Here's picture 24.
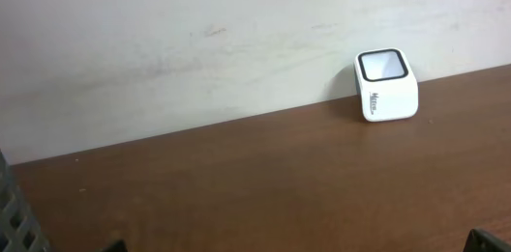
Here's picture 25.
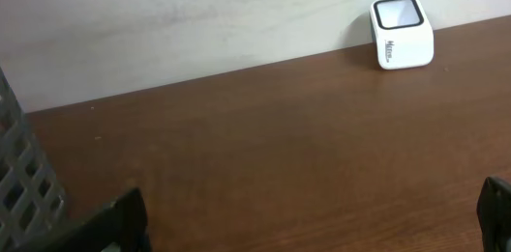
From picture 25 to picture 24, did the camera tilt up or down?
up
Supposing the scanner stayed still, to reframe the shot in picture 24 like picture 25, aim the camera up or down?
down
